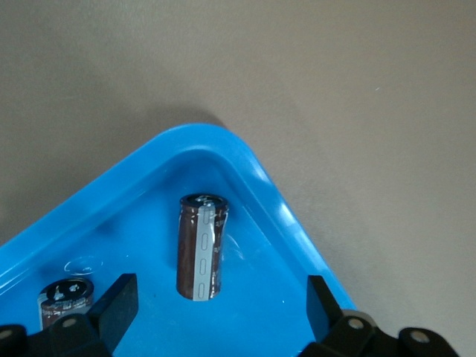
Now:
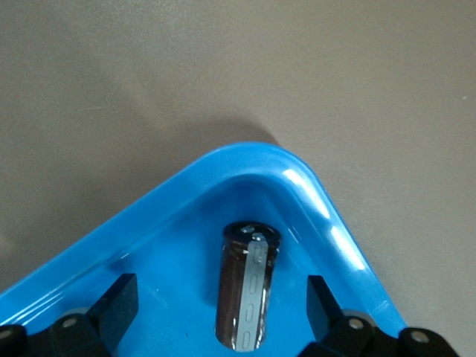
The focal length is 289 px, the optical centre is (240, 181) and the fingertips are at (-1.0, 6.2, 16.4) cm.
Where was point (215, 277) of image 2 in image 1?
[175, 242]
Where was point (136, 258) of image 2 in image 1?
[107, 226]
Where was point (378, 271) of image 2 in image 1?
[317, 236]
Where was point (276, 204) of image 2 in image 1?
[225, 178]
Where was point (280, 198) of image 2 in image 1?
[227, 172]
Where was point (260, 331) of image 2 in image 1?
[213, 282]
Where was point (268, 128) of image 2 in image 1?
[217, 114]
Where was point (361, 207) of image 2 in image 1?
[299, 181]
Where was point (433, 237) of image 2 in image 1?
[361, 205]
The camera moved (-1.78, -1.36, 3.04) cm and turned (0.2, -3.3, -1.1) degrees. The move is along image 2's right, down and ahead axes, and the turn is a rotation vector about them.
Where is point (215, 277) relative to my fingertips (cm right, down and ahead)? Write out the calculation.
Match in image 1: (175, 242)
Lens distortion: small
Corrected for the turn = (175, 242) rotated by (-0.2, 3.3, 1.1) degrees = (191, 241)
Disparity in y = 241 - 277 = -36 px
Pixels from centre = 241 - 181 = 60 px
Depth = (focal length * move down - pixels from centre * move ahead) / disparity = (289 * (-1.36) - 60 * 3.04) / (-36) = (-393.04 - 182.4) / (-36) = -575.44 / (-36) = 16.0 cm
Right of the camera = (x - centre x) * depth / focal length = (215 - 240) * 16.0 / 289 = -1.4 cm
Down from the camera = (y - centre y) * depth / focal length = (277 - 181) * 16.0 / 289 = 5.3 cm
Offset = (right, down, depth) - fingertips = (-1.4, 5.3, 16.0) - (-1.0, 6.2, 16.4) = (-0.4, -0.9, -0.4) cm
Is that point where the fingertips would close? yes
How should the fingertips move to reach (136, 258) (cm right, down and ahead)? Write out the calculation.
Match in image 1: (107, 226)
Lens distortion: small
Corrected for the turn = (107, 226) rotated by (-0.2, 3.3, 1.1) degrees = (126, 224)
Disparity in y = 224 - 258 = -34 px
Pixels from centre = 224 - 181 = 43 px
Depth = (focal length * move down - pixels from centre * move ahead) / disparity = (289 * (-1.36) - 43 * 3.04) / (-34) = (-393.04 - 130.72) / (-34) = -523.76 / (-34) = 15.4 cm
Right of the camera = (x - centre x) * depth / focal length = (136 - 240) * 15.4 / 289 = -5.5 cm
Down from the camera = (y - centre y) * depth / focal length = (258 - 181) * 15.4 / 289 = 4.1 cm
Offset = (right, down, depth) - fingertips = (-5.5, 4.1, 15.4) - (-1.0, 6.2, 16.4) = (-4.5, -2.1, -1.0) cm
Is that point where the fingertips would close? no
